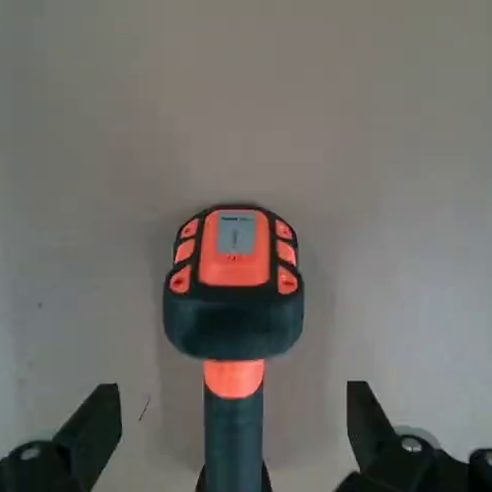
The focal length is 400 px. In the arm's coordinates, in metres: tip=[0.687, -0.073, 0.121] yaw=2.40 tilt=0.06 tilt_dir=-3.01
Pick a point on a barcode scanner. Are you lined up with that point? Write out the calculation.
Barcode scanner: at (233, 286)
Spot straight below the gripper: (237, 364)
Offset right in the picture: about -0.002 m
Offset up in the picture: about 0.035 m
Picture right, in the arm's axes = (cos(yaw), sin(yaw)) = (cos(2.40), sin(2.40)) = (-0.737, 0.675)
Picture up, in the arm's axes = (-sin(yaw), cos(yaw)) = (-0.675, -0.737)
Move = offset right * picture right + offset up * picture up = -0.002 * (-0.737, 0.675) + 0.035 * (-0.675, -0.737) = (-0.022, -0.027) m
Target = tip + move = (0.687, -0.073) + (-0.022, -0.027) = (0.665, -0.100) m
Distance to move = sqrt((-0.022)^2 + (-0.027)^2) = 0.035 m
Lined up (within 0.02 m)? 0.035 >= 0.02, so no
